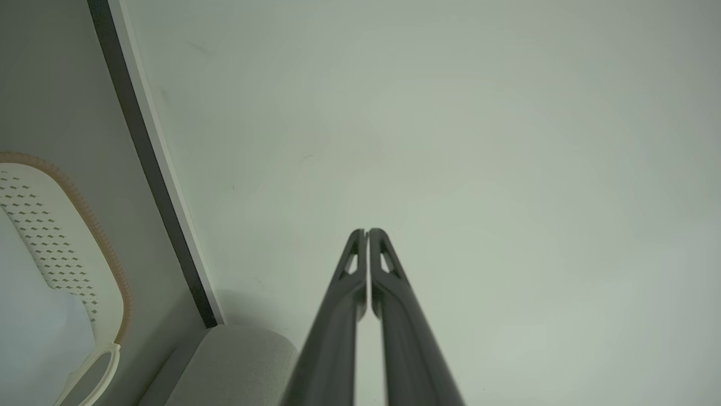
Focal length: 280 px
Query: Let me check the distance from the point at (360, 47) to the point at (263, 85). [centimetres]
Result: The point at (263, 85) lies at a distance from the point at (360, 47) of about 19.2cm.
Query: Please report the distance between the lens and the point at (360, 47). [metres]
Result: Measured from the camera, the point at (360, 47) is 0.470m away.
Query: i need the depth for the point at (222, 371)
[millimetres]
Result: The point at (222, 371) lies at roughly 575mm from the camera.
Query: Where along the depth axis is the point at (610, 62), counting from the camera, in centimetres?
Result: Seen from the camera, the point at (610, 62) lies at a depth of 44.5cm.
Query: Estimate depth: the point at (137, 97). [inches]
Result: In camera coordinates, the point at (137, 97) has a depth of 20.9in.
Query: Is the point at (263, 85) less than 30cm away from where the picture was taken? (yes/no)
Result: No
